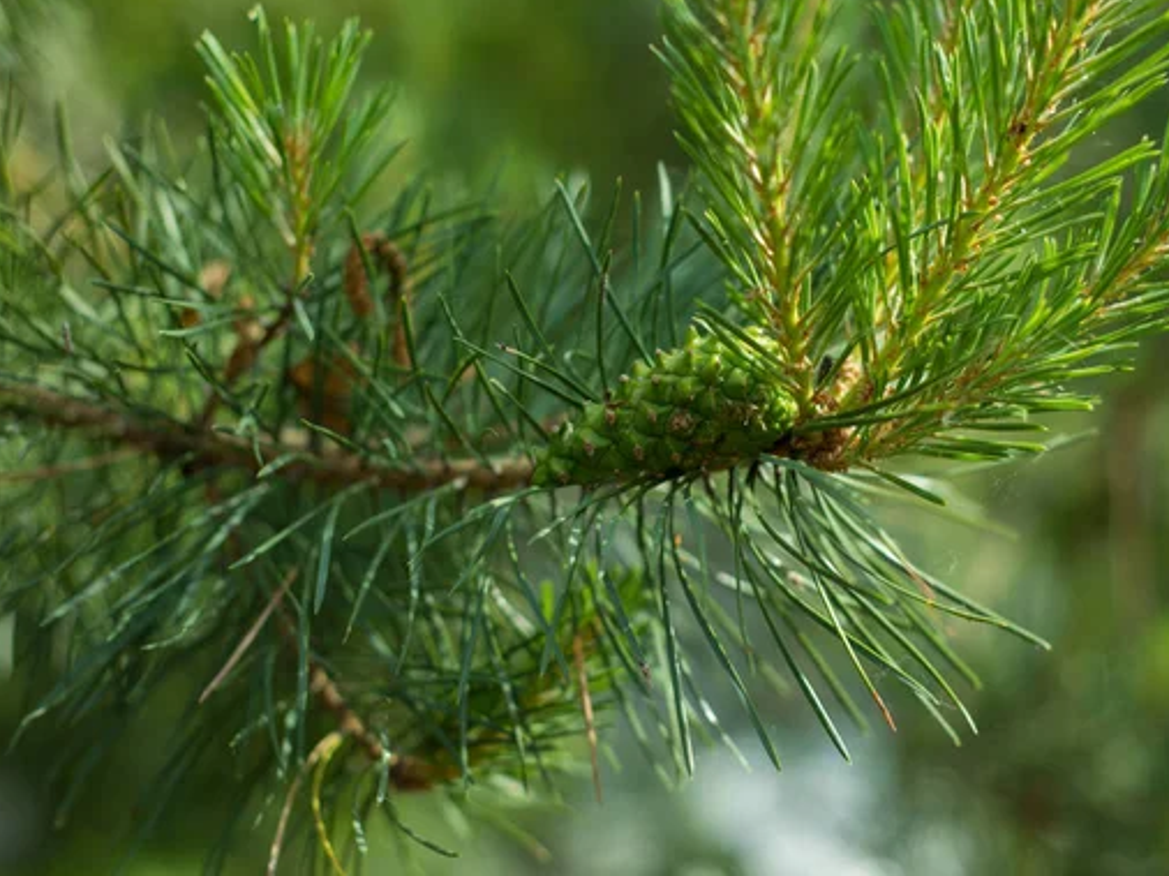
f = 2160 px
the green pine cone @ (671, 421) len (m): 0.040
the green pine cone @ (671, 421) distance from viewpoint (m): 0.334
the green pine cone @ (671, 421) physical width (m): 0.019
